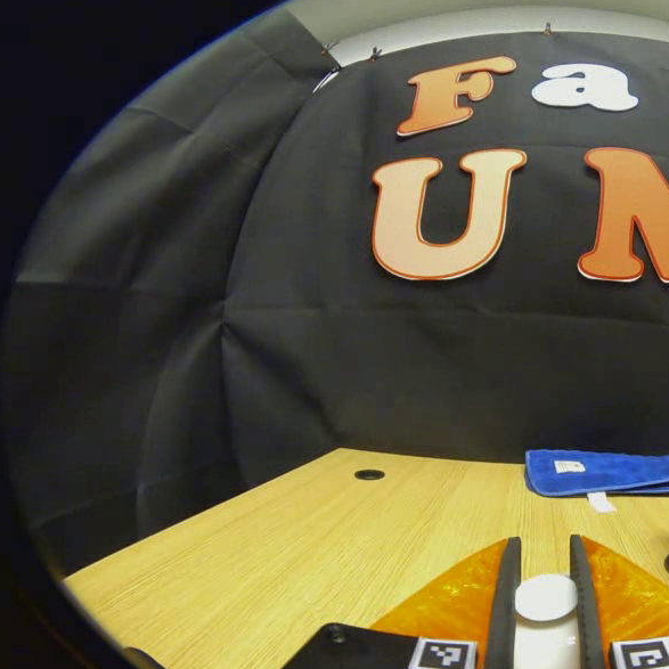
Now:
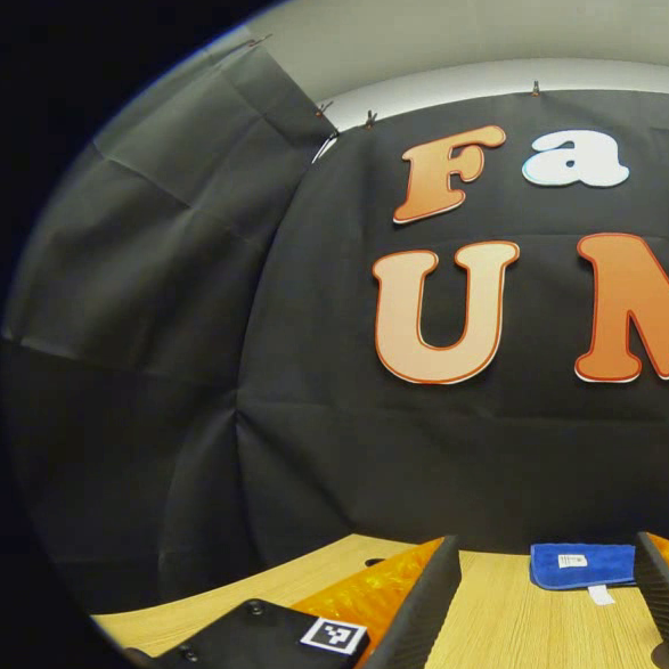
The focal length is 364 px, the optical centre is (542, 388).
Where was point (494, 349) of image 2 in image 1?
[496, 245]
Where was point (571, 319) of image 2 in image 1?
[576, 220]
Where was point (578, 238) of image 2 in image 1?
[585, 150]
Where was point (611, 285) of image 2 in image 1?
[617, 192]
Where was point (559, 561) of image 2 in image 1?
[555, 467]
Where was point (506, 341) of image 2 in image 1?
[509, 239]
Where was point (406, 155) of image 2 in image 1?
[412, 80]
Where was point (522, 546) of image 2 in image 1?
[516, 452]
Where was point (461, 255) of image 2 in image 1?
[466, 161]
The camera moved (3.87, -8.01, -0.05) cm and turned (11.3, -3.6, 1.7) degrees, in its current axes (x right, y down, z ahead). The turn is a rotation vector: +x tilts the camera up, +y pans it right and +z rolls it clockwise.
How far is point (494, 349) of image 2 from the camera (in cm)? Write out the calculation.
Same point in image 1: (496, 245)
Lens distortion: too large to triangulate
Depth by eye ≈ 68.0 cm
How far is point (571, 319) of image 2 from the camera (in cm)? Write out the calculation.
Same point in image 1: (576, 220)
Lens distortion: too large to triangulate
Depth by eye ≈ 66.7 cm
